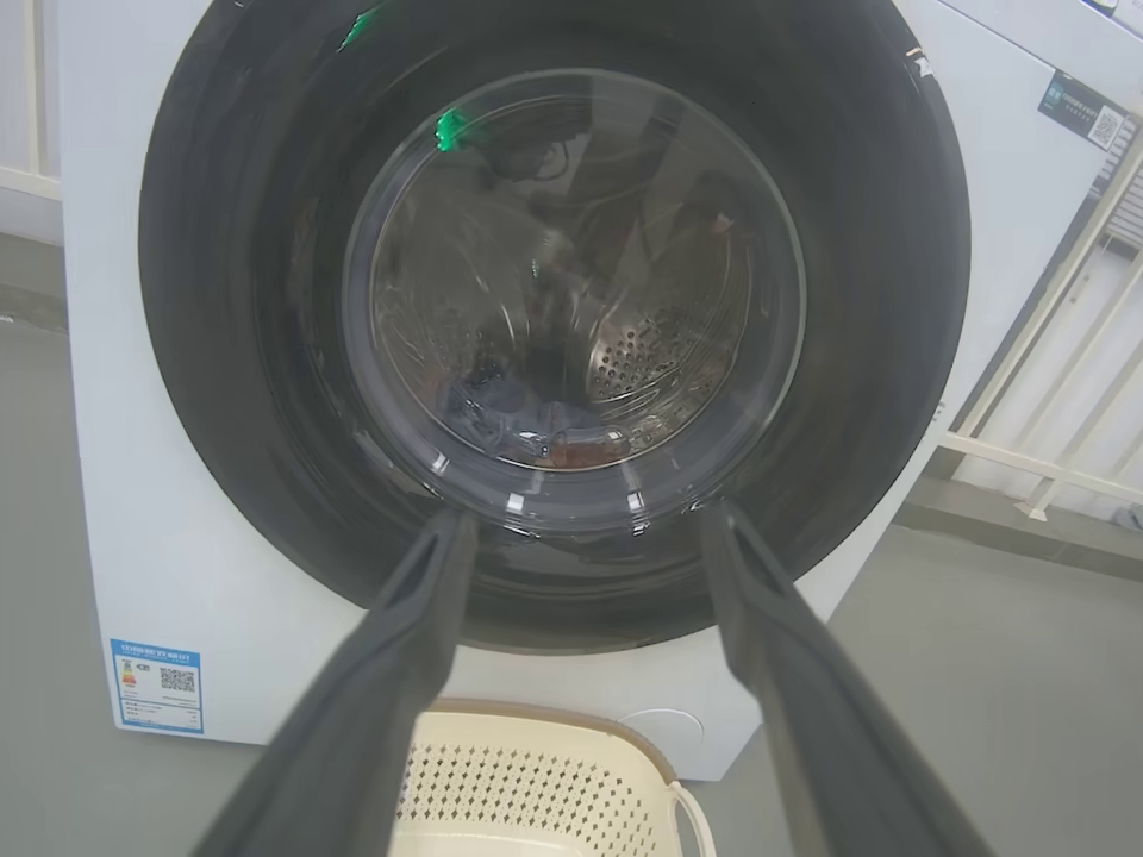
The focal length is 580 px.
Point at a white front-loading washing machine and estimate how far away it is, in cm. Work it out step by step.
Location: (528, 260)
Opposite edges: (75, 389), (970, 389)
Apparent size = 970 − 75 = 895 px
True size ≈ 57.6 cm
Depth = focal length × true size ÷ apparent size = 580 × 57.6 ÷ 895 = 37.3 cm
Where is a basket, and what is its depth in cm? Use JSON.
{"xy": [538, 783], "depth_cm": 49.3}
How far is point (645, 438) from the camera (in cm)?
42.9
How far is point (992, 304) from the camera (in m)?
0.384
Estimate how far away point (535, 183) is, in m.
0.339
